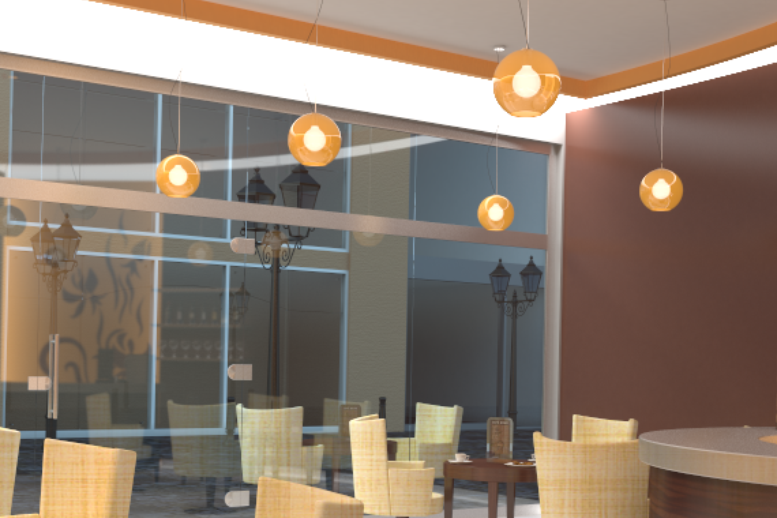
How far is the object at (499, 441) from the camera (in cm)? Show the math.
Edges: (500, 416), (500, 460)
True span ≈ 32.0 cm
Span in pixels = 460 - 416 = 44 px
Focal length ≈ 1210 px
Depth = focal length × true span / span in pixels = 1210 × 32.0 / 44 = 880.0 cm
